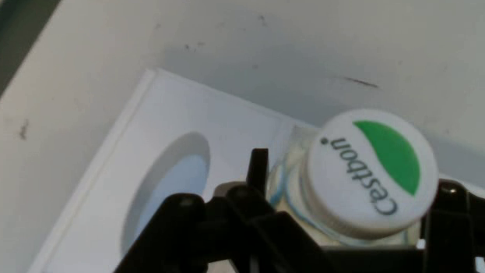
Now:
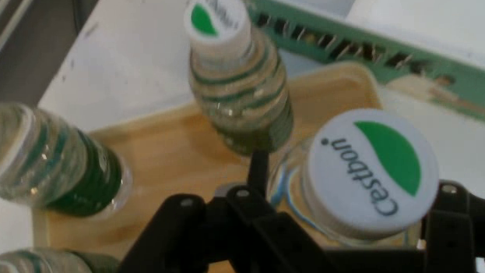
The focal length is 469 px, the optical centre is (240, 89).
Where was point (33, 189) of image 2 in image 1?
out of view
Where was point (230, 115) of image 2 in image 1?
out of view
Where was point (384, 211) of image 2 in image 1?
moved
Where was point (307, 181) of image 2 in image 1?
moved
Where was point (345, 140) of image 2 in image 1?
moved
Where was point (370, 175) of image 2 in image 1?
moved
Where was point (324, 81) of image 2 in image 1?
out of view
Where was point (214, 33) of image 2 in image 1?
out of view
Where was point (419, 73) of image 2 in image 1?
out of view
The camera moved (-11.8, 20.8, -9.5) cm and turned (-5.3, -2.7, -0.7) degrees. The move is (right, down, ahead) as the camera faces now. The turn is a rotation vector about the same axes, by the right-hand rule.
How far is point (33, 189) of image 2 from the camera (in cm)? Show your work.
Match in image 1: out of view, so can't triangulate
Depth ≈ 29.1 cm
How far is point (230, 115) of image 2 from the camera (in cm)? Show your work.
Match in image 1: out of view, so can't triangulate
Depth ≈ 28.0 cm
